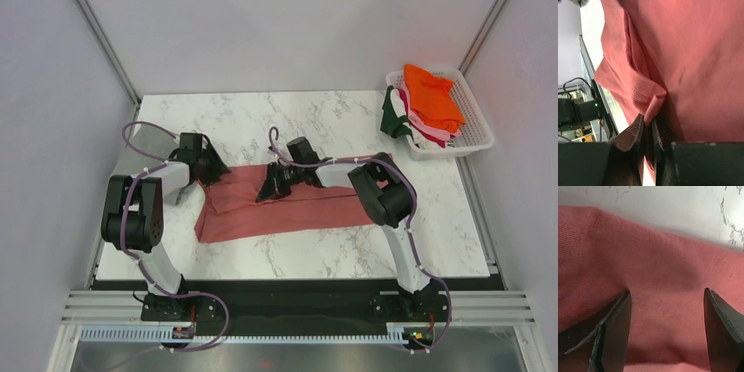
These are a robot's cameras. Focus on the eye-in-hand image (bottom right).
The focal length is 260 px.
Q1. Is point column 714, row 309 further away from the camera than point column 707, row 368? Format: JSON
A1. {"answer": false}

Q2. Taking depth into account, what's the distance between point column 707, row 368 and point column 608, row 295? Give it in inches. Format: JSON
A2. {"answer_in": 4.1}

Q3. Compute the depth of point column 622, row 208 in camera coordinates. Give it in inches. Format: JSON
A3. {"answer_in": 5.3}

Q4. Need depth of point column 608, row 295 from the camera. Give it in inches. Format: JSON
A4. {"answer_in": 5.5}

